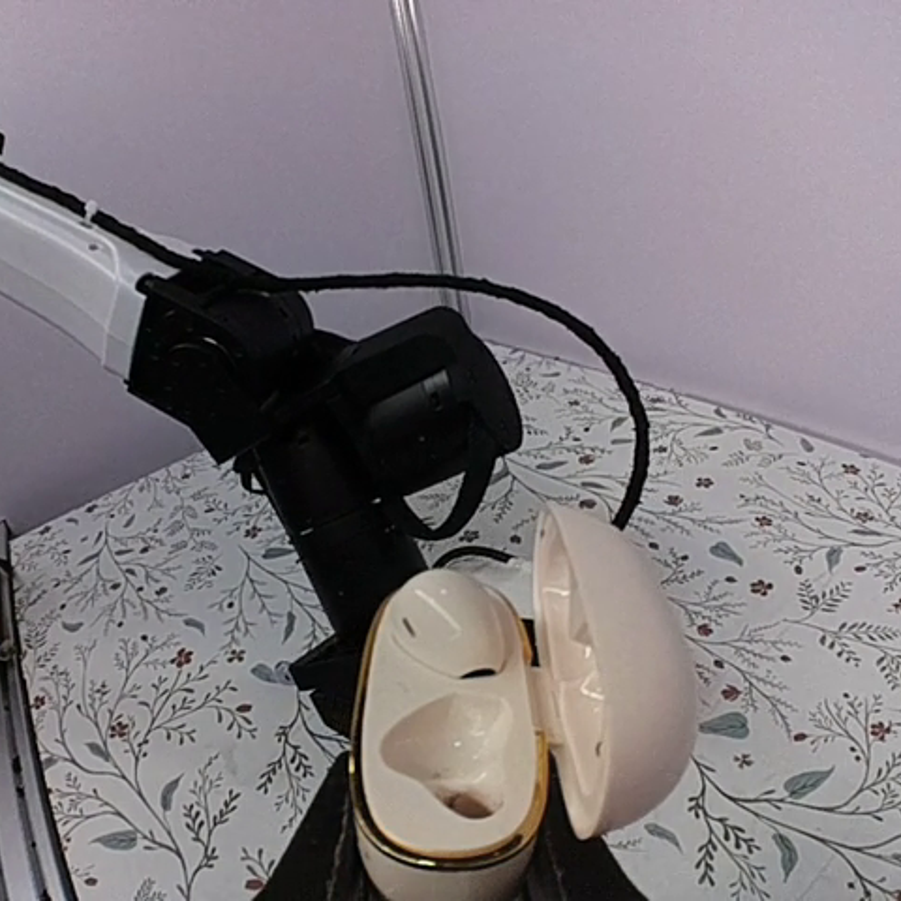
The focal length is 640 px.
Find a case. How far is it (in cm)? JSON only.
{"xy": [460, 723], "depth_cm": 7.5}
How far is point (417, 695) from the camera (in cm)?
7.7
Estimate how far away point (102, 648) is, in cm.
45.7
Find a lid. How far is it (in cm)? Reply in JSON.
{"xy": [618, 680], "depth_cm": 6.1}
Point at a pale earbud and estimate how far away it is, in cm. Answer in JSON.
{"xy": [447, 624], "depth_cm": 8.3}
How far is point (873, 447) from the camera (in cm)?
52.9
